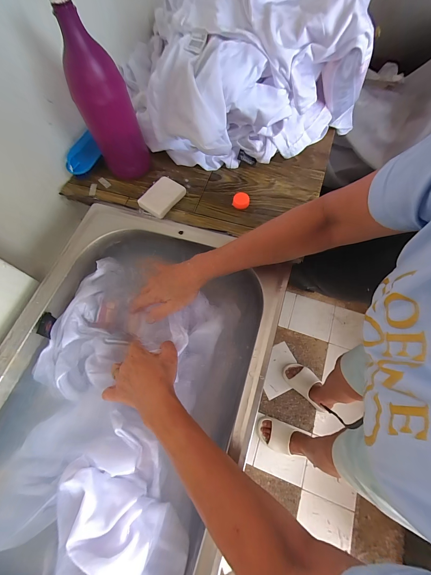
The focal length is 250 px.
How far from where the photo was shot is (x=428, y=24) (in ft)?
3.034

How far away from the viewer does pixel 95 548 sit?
302 millimetres

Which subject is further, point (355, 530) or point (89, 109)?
point (355, 530)

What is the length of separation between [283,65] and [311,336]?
3.512ft

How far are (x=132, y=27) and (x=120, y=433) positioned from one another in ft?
2.847

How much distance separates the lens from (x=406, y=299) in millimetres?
211

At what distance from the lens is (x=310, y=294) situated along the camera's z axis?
1247mm

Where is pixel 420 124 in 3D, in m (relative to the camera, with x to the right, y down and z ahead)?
(0.714, -0.566, 0.856)

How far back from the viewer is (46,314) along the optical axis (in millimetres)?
418

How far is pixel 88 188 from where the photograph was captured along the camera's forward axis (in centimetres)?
50.8

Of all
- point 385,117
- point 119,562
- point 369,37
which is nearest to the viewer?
point 119,562

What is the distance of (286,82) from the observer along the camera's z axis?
37.3 cm

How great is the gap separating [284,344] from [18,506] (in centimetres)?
103.2

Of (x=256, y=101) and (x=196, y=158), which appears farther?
(x=196, y=158)

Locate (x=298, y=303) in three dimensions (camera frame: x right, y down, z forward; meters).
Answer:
(0.426, 0.080, 1.256)

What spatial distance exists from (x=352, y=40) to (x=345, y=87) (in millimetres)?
76

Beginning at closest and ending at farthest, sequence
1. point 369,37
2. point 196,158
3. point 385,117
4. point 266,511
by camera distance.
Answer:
point 266,511, point 369,37, point 196,158, point 385,117

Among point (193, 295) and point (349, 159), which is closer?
point (193, 295)

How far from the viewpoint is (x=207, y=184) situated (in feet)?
1.650

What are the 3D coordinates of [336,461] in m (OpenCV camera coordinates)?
(0.275, 0.395, 0.559)

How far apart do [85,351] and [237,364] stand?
0.265 metres

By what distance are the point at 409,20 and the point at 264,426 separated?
5.313 feet

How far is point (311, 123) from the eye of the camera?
45.4cm
